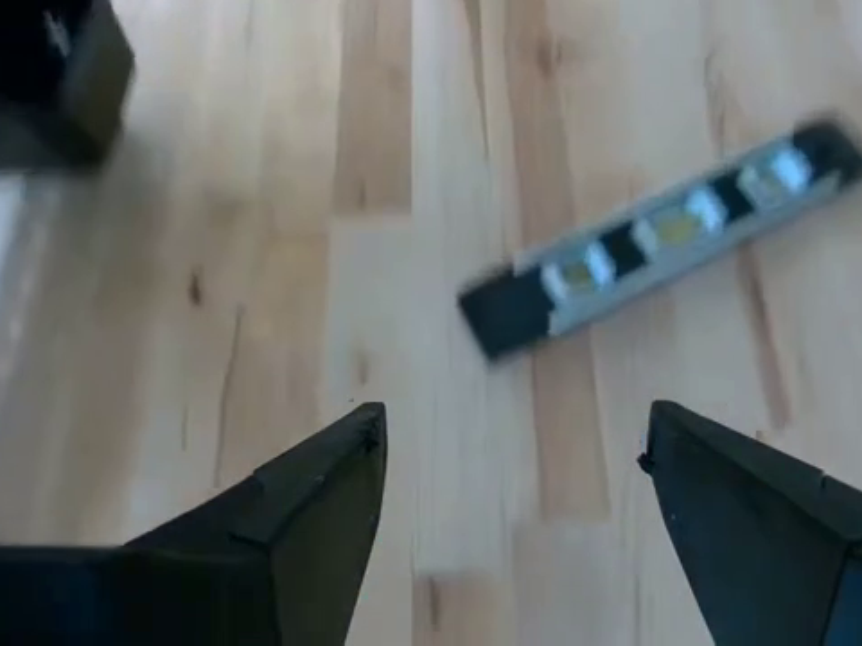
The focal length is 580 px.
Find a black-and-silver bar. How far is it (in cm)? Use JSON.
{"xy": [566, 280], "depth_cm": 28.0}
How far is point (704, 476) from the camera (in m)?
0.085
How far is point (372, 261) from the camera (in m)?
0.304
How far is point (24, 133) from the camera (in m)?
0.241
